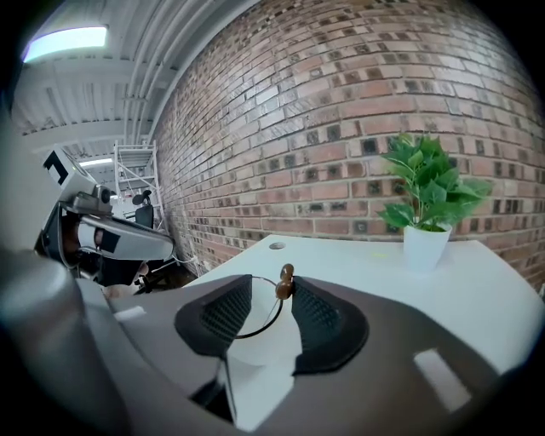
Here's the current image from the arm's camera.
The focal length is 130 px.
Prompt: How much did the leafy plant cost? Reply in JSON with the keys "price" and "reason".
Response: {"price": null, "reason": "The photo doesn't show what the plant cost, so I can't tell."}

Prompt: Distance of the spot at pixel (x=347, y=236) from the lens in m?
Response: 0.382

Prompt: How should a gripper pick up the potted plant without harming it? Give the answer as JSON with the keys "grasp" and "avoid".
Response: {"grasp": "Hold the pot by its sides and keep it upright", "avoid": "Pulling on or squeezing the leaves"}

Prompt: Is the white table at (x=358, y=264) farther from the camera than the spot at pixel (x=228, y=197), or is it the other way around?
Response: spot at pixel (x=228, y=197)

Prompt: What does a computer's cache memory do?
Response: It keeps frequently used data close to the processor so it can be reached faster.

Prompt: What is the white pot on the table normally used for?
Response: Holding a plant.

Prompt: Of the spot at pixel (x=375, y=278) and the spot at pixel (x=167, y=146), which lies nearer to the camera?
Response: spot at pixel (x=375, y=278)

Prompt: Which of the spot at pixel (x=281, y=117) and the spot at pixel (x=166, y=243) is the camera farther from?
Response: spot at pixel (x=281, y=117)

